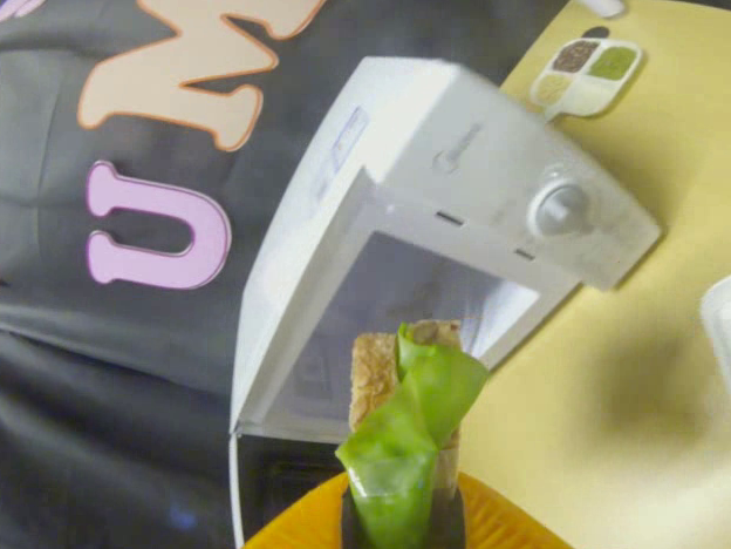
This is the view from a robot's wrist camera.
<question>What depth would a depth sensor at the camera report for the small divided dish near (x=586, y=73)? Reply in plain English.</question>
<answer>35.5cm from the camera.</answer>
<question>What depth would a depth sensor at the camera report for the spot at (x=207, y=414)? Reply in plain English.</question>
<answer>86.0cm from the camera.</answer>
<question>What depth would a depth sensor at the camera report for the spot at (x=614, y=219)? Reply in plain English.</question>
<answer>22.4cm from the camera.</answer>
